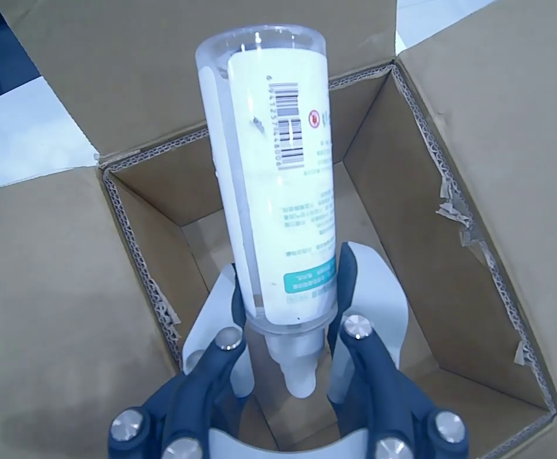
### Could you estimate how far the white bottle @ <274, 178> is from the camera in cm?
Around 8.5 cm.

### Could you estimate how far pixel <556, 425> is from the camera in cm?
Around 16.0 cm.

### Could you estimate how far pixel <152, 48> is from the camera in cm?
Around 16.6 cm.

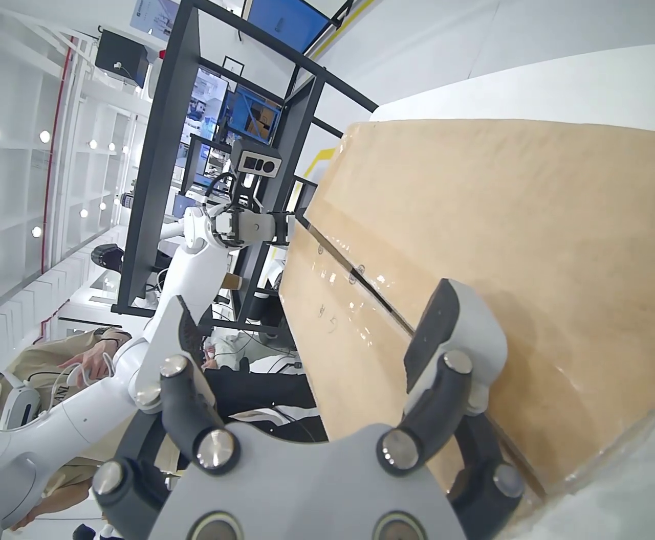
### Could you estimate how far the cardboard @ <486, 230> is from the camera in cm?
Around 11.4 cm.

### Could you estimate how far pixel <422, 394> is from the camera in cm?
Around 7.1 cm.

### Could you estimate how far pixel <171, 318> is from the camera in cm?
Around 9.6 cm.

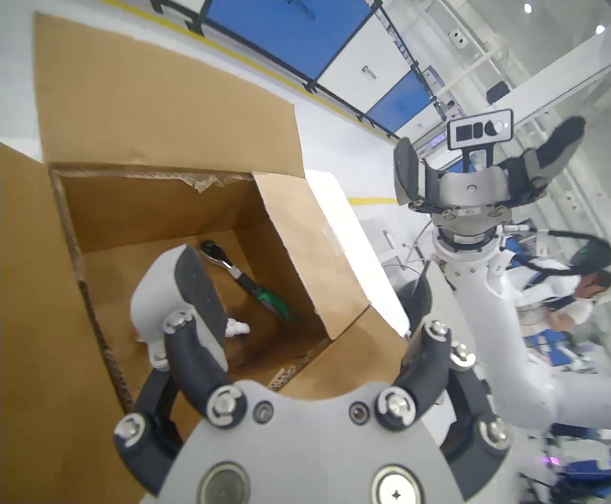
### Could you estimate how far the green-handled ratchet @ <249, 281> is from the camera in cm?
Around 38.7 cm.

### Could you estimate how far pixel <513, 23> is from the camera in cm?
Around 391.0 cm.

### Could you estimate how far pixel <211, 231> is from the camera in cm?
Around 38.4 cm.

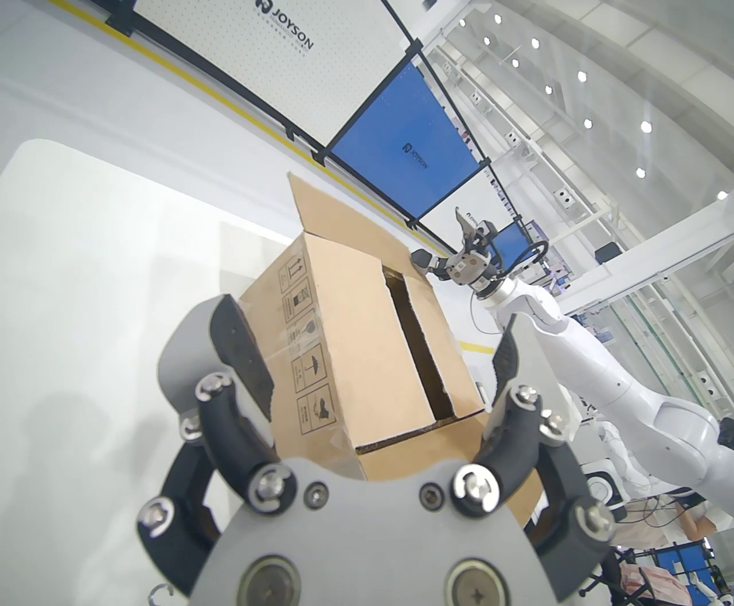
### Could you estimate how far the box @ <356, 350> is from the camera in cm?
Around 27.1 cm.

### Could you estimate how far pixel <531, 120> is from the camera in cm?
Around 559.6 cm.

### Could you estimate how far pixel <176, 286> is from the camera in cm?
Around 33.3 cm.

